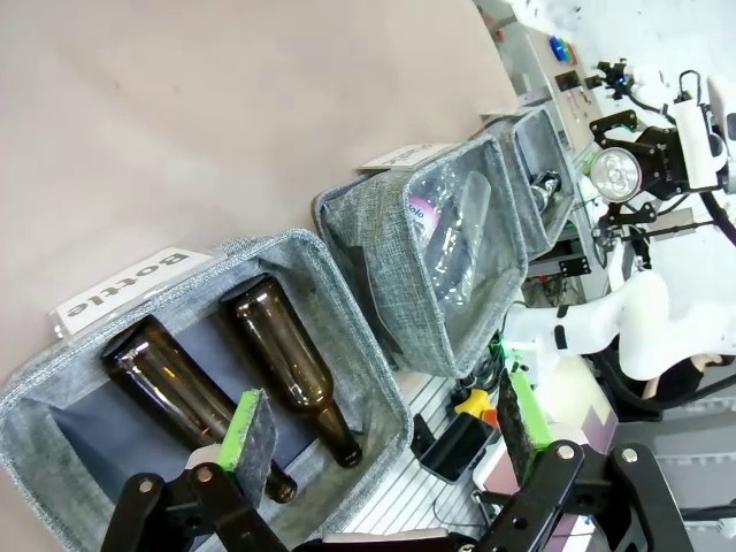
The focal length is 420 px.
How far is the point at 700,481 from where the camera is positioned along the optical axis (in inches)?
83.72

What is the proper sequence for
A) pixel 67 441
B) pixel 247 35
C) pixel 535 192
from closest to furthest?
pixel 67 441
pixel 247 35
pixel 535 192

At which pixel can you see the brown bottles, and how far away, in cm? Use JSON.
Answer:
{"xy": [276, 362], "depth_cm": 33.3}

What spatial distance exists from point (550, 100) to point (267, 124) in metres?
1.518

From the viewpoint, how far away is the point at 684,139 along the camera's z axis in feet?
0.878

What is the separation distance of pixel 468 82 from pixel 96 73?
2.159ft

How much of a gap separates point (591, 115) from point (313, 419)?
230.1 centimetres

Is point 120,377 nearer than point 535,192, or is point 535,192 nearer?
point 120,377

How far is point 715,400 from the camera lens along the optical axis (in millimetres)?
2585

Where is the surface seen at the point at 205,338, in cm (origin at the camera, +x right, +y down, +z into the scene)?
(-13.5, 4.7, 32.7)

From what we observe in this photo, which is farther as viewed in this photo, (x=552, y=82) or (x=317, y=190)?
(x=552, y=82)

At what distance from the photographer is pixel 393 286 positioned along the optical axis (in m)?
0.394

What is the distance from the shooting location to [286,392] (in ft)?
1.121

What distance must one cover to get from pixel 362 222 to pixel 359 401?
0.568 ft

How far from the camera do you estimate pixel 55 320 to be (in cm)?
24.3

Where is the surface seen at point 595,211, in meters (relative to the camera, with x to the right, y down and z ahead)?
(1.053, -0.330, 1.721)

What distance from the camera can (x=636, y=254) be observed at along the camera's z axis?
234.7 centimetres

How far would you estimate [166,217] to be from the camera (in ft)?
1.041
